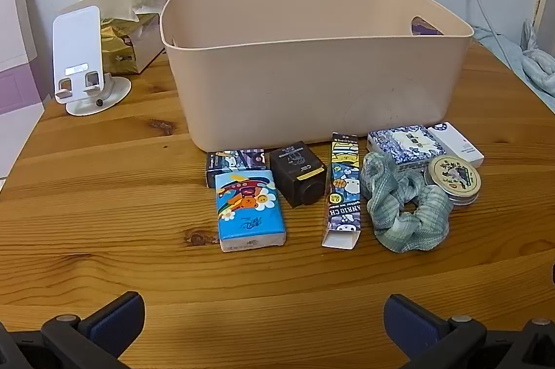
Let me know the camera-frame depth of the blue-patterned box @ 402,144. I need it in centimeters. Somewhere near 31.3 cm.
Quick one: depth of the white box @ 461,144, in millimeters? That's 323 mm.
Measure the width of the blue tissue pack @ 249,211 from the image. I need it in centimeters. Looks like 4.6 cm.
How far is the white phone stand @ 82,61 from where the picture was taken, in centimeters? The camera is 36.8 cm from the white phone stand @ 82,61.
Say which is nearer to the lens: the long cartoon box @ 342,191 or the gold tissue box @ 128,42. It looks like the long cartoon box is nearer.
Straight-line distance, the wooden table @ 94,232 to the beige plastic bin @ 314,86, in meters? Looks like 0.221 m.
